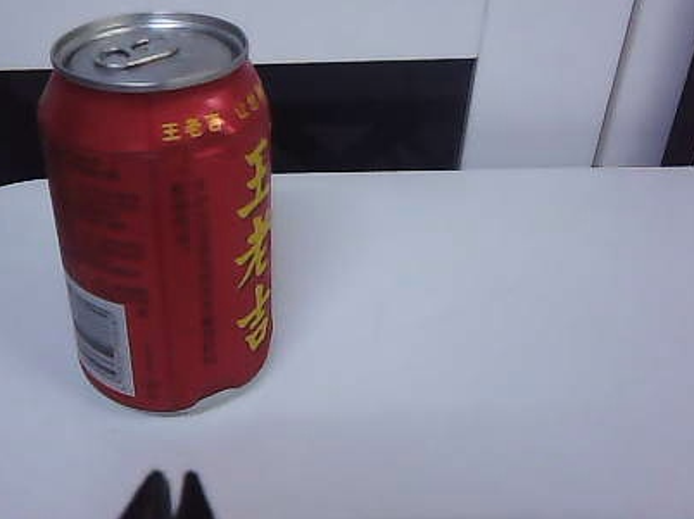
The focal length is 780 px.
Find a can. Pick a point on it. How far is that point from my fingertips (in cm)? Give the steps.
Where the fingertips would meet: at (168, 494), depth ≈ 9.6 cm
Can: at (152, 104), depth ≈ 19.2 cm
Forward = object depth − fingertip depth = 19.2 − 9.6 = 9.6 cm
Right of the fingertips ≈ -1.3 cm
Down from the fingertips ≈ -5.8 cm
Straight-line distance = √(forward² + right² + down²) = √(9.6² + (-1.3)² + (-5.8)²) = 11.3 cm
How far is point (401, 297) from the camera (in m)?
0.29
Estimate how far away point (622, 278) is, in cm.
29.8
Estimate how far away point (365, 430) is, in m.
0.24
